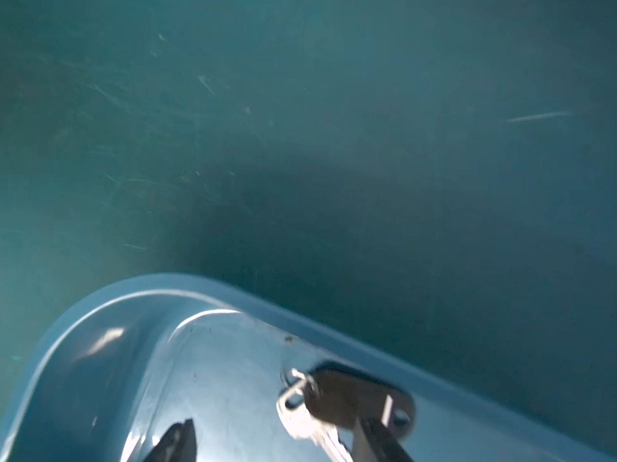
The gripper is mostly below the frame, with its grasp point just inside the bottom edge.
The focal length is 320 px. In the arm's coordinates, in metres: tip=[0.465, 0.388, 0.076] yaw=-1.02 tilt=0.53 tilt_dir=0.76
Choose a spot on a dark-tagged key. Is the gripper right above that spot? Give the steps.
Dark-tagged key: pixel (350, 396)
Where the gripper would land: (292, 392)
Offset right in the image ≈ 0.026 m
Offset up in the image ≈ 0.000 m
Image right, in the arm's axes = (cos(yaw), sin(yaw)) = (cos(-1.02), sin(-1.02)) = (0.523, -0.852)
Image up, in the arm's axes = (-sin(yaw), cos(yaw)) = (0.852, 0.523)
Move = offset right × image right + offset up × image up = 0.026 × (0.523, -0.852) + 0.000 × (0.852, 0.523) = (0.014, -0.022) m
Goal = tip + move = (0.465, 0.388) + (0.014, -0.022) = (0.479, 0.366) m
Length of the move = √(0.014² + (-0.022)²) = 0.026 m
Lined up (within 0.02 m)? 0.026 ≥ 0.02, so no
